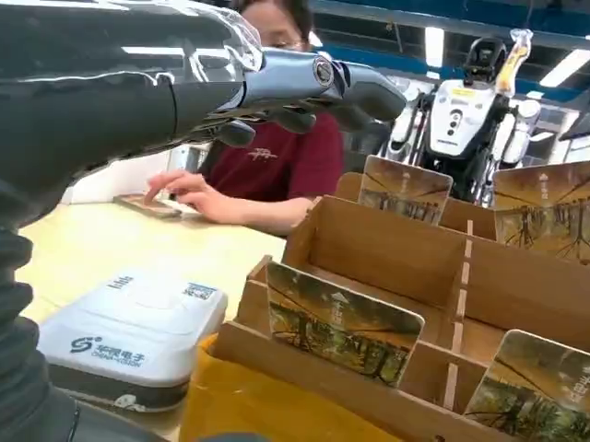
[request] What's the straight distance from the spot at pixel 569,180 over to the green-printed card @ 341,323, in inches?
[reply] 6.4 inches
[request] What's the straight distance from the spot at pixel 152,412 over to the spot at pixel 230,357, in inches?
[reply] 2.2 inches
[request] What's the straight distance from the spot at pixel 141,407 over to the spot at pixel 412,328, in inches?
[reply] 5.3 inches
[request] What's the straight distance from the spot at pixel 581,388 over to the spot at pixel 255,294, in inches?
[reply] 5.0 inches
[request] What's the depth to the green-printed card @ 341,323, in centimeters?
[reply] 13.2 centimeters
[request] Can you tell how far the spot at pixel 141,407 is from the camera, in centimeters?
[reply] 18.2 centimeters
